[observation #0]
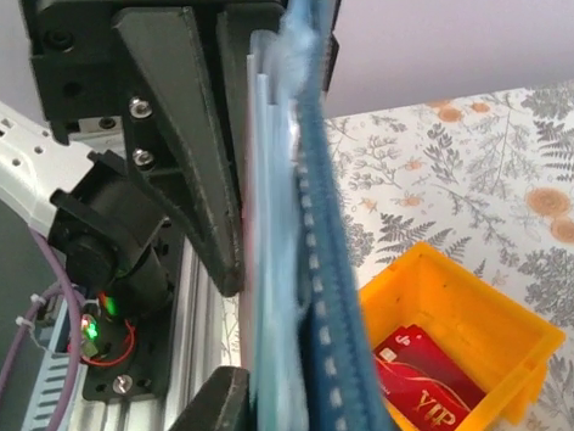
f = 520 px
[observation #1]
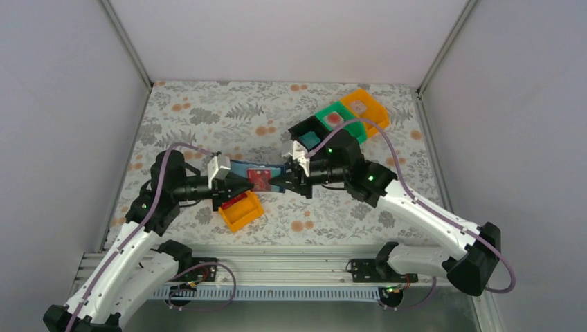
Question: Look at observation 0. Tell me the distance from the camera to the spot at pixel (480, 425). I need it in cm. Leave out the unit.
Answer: 29.8

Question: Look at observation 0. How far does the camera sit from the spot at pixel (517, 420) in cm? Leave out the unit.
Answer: 36.3

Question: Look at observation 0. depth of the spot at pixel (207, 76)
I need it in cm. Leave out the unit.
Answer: 14.2

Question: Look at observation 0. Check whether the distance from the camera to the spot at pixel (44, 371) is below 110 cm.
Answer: yes

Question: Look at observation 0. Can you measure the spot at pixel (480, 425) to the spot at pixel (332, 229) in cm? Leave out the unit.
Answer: 27.7

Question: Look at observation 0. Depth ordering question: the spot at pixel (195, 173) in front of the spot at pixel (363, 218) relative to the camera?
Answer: yes

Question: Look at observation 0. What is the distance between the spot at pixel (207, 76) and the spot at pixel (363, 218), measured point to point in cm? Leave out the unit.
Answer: 40.8

